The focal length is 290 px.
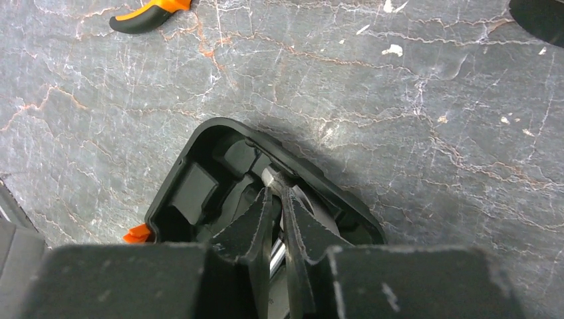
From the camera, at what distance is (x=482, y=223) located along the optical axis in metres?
0.143

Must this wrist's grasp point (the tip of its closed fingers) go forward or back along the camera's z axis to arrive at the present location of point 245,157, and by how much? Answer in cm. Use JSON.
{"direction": "forward", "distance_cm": 5.0}

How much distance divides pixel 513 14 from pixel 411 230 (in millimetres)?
116

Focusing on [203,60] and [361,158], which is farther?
[203,60]

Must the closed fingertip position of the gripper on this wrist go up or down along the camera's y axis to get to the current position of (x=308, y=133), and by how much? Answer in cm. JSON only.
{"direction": "up", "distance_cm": 3.4}

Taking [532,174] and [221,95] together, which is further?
[221,95]

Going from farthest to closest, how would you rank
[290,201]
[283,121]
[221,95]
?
1. [221,95]
2. [283,121]
3. [290,201]

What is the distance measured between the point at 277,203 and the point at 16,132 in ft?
1.336

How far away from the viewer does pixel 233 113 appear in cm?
21.0

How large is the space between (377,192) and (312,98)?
0.070 metres

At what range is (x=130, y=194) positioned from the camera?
10.59 inches

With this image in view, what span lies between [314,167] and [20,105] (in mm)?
406

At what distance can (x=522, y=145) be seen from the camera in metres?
0.134

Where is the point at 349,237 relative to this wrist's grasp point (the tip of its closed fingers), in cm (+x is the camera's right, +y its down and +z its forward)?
(4.0, 2.7, 1.4)

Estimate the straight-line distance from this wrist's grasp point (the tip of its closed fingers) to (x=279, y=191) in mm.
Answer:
13

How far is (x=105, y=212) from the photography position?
0.946ft

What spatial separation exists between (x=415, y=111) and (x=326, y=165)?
0.191 ft

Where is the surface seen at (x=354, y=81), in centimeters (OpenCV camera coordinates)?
(4.3, -4.7, 16.9)

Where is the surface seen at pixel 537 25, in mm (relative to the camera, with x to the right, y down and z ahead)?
(114, -60, 127)

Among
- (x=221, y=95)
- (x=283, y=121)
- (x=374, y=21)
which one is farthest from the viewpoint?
(x=221, y=95)

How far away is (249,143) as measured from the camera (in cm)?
17.8

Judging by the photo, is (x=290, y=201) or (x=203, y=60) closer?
(x=290, y=201)

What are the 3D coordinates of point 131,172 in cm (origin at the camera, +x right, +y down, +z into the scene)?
(-13.9, 1.1, 26.7)

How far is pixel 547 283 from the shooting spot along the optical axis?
0.132 metres

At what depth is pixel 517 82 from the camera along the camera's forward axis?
0.440ft

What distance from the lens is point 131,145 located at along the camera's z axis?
265 mm

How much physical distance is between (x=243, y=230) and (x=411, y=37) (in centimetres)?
13.7
